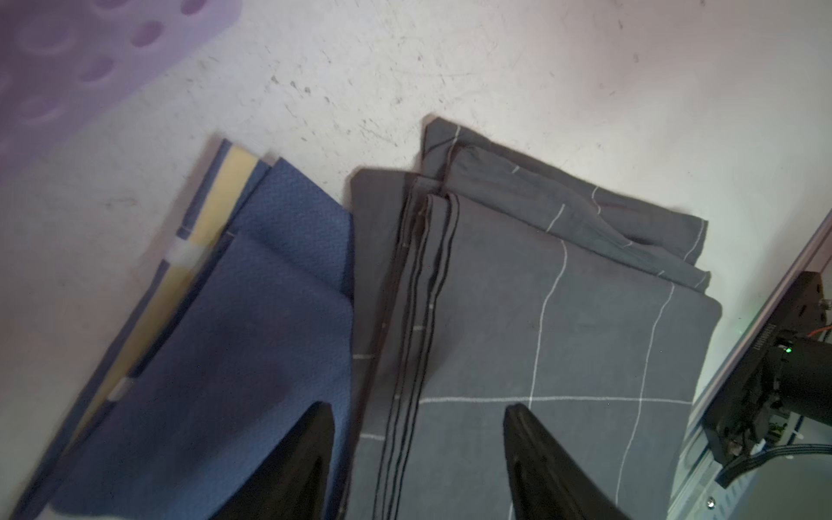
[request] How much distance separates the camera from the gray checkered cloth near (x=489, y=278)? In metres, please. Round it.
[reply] 0.14m.
